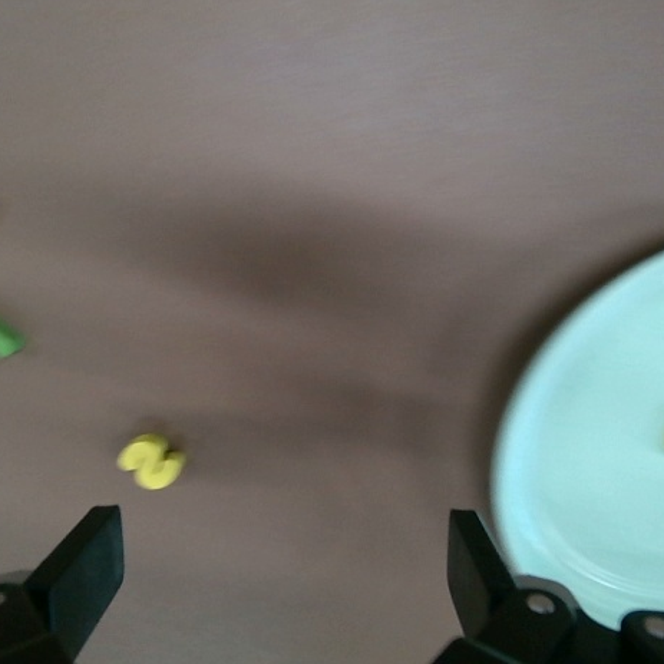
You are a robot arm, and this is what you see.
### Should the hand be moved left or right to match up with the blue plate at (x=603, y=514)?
Hmm, right.

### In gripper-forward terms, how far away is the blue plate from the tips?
8.1 cm forward.

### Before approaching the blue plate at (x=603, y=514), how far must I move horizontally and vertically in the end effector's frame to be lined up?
It's 13.6 cm right and 3.7 cm down.

